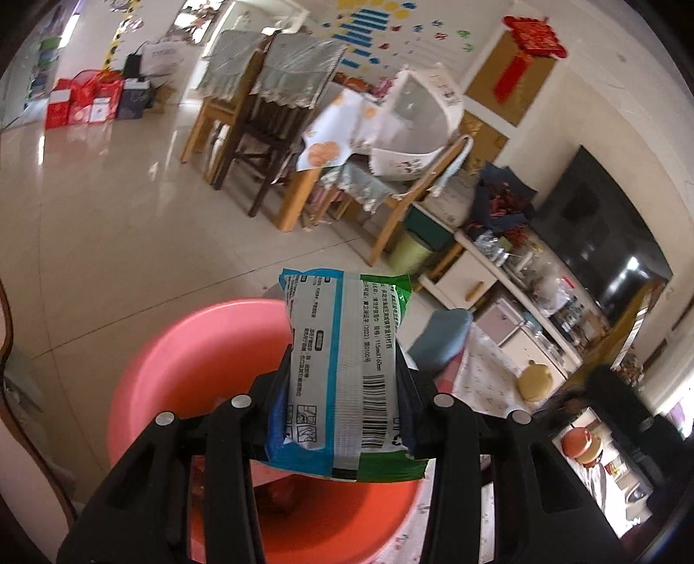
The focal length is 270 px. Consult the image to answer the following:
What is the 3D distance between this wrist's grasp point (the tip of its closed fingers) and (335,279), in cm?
3.7

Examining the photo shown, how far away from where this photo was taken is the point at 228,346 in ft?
0.655

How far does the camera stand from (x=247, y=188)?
148.3 cm

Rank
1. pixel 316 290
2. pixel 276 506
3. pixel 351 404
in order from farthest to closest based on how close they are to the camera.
pixel 276 506
pixel 316 290
pixel 351 404

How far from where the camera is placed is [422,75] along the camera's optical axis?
835mm

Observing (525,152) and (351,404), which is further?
(525,152)

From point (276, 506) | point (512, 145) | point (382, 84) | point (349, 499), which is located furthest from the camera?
point (512, 145)

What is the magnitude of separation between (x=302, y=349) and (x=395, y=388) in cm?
4.1

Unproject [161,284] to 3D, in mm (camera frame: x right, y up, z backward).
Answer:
(-609, -3, -744)

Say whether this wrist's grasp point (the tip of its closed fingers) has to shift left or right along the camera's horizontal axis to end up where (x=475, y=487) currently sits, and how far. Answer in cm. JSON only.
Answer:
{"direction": "right", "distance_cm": 3.3}

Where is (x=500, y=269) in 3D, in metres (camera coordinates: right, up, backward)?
(0.854, 0.077, -1.262)

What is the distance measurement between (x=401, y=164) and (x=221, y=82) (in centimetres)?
102.0

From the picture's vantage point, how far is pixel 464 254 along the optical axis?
1329 millimetres

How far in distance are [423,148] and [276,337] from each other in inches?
46.73

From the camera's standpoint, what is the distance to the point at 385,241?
1.419 m

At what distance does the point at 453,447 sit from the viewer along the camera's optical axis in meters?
0.060

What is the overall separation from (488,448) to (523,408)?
47.4 centimetres

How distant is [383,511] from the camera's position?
159 mm

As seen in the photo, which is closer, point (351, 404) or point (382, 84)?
point (351, 404)

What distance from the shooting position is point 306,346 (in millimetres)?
108

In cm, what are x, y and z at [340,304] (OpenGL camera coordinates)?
(-0.1, -1.0, -12.4)

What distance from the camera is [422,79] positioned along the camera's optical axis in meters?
0.834

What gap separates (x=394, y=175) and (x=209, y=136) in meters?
1.319

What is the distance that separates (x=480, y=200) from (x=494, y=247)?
26.5cm

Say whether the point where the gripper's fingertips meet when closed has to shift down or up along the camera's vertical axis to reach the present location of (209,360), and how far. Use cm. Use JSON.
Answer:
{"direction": "down", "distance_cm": 2.7}

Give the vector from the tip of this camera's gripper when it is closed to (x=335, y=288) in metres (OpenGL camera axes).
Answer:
(-0.003, 0.032, 0.000)

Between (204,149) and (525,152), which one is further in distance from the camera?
(204,149)
